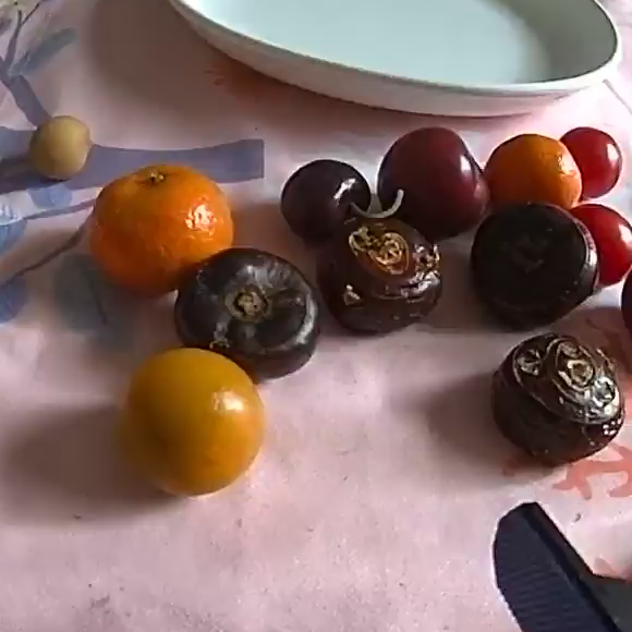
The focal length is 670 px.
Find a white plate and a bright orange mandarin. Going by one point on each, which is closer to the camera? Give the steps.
White plate: pixel (384, 11), depth ≈ 35.6 cm
Bright orange mandarin: pixel (160, 222), depth ≈ 19.8 cm
Compare the depths: 19.8 < 35.6
Answer: bright orange mandarin
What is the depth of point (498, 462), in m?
0.173
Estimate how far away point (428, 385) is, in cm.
19.3
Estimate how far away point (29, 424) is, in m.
0.186
